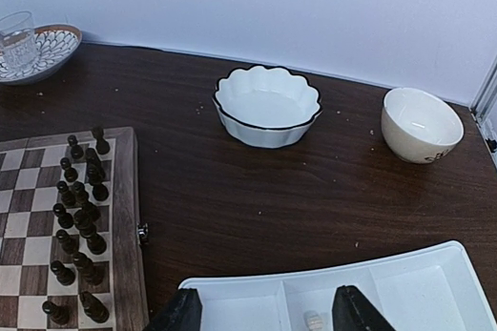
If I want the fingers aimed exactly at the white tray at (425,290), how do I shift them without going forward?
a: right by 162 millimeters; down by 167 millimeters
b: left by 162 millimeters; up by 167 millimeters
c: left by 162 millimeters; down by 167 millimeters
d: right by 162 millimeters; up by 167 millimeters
a
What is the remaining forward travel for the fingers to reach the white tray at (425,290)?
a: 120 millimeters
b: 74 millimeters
a
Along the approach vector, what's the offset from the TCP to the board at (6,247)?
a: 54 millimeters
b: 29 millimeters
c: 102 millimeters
c
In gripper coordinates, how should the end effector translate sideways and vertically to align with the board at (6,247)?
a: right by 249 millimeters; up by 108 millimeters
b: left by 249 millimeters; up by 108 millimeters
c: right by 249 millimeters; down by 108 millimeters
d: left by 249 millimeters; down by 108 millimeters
d
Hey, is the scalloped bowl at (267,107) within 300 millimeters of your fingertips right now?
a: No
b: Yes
a
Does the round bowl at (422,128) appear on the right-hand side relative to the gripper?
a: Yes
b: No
a
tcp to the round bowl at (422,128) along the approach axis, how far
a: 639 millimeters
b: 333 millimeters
b
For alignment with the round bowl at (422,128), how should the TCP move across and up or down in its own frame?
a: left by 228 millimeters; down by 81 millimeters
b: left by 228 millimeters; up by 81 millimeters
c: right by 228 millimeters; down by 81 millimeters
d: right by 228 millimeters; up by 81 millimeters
c
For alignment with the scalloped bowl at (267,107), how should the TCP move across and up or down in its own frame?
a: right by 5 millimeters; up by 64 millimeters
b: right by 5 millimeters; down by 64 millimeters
b
